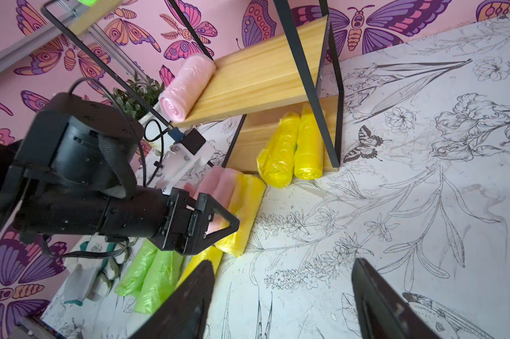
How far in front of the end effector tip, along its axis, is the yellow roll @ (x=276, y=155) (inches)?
10.9 in
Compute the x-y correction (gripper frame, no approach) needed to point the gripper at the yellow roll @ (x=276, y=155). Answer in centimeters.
1.4 cm to the left and 7.9 cm down
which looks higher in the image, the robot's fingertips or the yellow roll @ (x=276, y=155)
the yellow roll @ (x=276, y=155)
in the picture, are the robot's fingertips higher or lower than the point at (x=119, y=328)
higher
